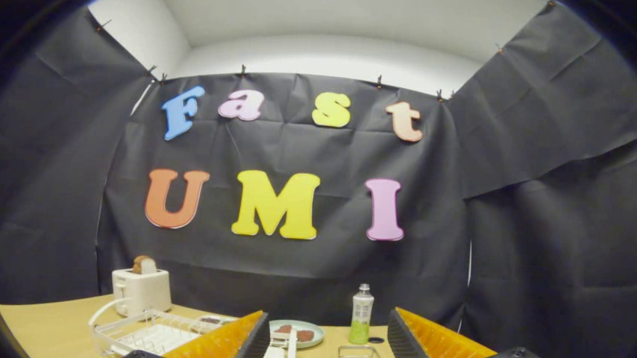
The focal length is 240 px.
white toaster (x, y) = x=141, y=290
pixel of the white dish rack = x=167, y=337
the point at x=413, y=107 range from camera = 46.8 in.
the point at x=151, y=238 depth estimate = 31.2 in.
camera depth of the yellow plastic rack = No yellow plastic rack visible.
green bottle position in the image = x=361, y=315
